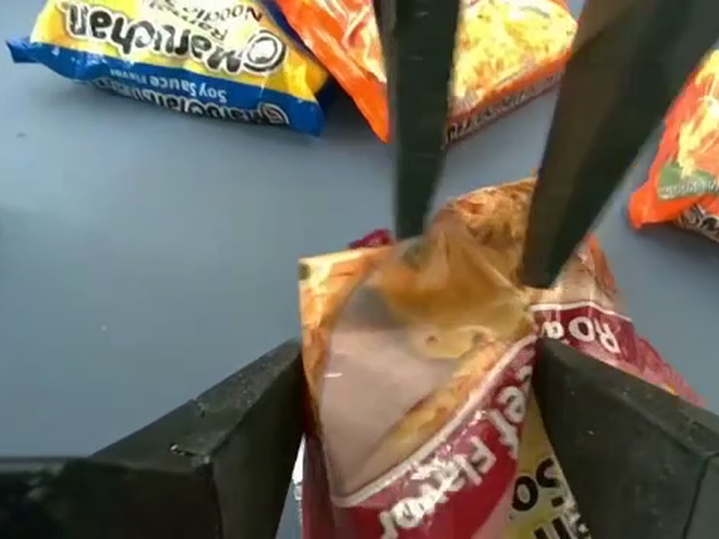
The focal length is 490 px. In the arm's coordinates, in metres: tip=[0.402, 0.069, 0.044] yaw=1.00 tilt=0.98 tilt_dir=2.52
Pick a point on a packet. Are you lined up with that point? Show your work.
Packet: at (450, 360)
Where the gripper would land if lowered straight down: (423, 358)
Error right in the picture ≈ 0.001 m
Error up in the picture ≈ -0.010 m
Picture right, in the arm's axes = (cos(yaw), sin(yaw)) = (cos(1.00), sin(1.00)) = (0.540, 0.841)
Picture up, in the arm's axes = (-sin(yaw), cos(yaw)) = (-0.841, 0.540)
Move = error right * picture right + error up * picture up = 0.001 * (0.540, 0.841) + (-0.010) * (-0.841, 0.540) = (0.009, -0.005) m
New position = tip + move = (0.402, 0.069) + (0.009, -0.005) = (0.411, 0.064) m
Distance to move = sqrt(0.009^2 + (-0.005)^2) = 0.010 m
Lined up (within 0.02 m)? 0.010 < 0.02, so yes
